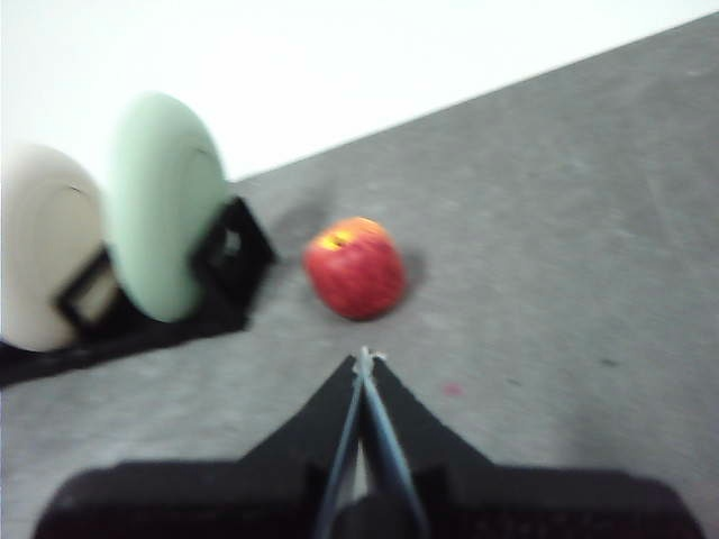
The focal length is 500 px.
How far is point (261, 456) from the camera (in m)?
0.079
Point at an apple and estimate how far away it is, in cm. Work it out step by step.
Pixel: (353, 263)
Endpoints: (333, 225), (378, 314)
Apparent span = √((378 - 333)² + (314 - 225)²) = 100 px
Actual span ≈ 7.8 cm
Distance from the camera = focal length × actual span / apparent span = 500 × 7.8 / 100 = 39.0 cm
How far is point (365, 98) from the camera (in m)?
0.729
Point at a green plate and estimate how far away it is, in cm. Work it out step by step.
Pixel: (165, 193)
Endpoints: (134, 302), (187, 107)
Apparent span = √((187 - 134)² + (302 - 107)²) = 202 px
Actual span ≈ 17.1 cm
Distance from the camera = focal length × actual span / apparent span = 500 × 17.1 / 202 = 42.3 cm
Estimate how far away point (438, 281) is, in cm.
40.3
